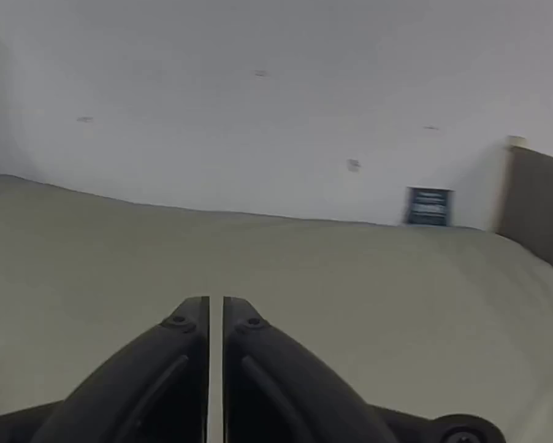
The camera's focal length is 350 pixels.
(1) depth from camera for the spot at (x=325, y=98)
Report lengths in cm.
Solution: roughly 109.5 cm
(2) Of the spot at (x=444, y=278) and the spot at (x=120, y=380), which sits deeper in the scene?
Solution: the spot at (x=444, y=278)
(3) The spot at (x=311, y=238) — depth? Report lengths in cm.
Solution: roughly 101.5 cm
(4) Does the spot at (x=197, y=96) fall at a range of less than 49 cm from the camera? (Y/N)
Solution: N
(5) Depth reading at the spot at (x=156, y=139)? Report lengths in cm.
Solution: roughly 113.5 cm
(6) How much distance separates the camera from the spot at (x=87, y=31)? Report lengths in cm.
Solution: roughly 98.2 cm
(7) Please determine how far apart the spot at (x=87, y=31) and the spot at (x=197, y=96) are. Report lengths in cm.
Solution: roughly 48.9 cm
